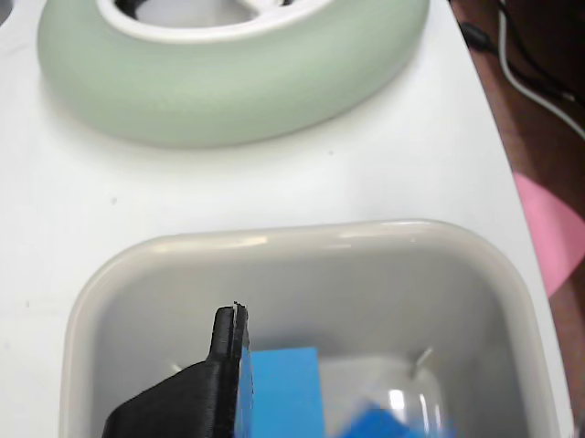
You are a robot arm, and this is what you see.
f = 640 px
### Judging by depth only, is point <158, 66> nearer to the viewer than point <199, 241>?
No

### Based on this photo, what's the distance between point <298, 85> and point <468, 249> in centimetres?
16.0

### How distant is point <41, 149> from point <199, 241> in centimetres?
22.1

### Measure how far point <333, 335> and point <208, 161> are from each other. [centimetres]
15.3

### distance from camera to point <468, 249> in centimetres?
26.0

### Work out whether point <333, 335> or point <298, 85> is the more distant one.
point <298, 85>

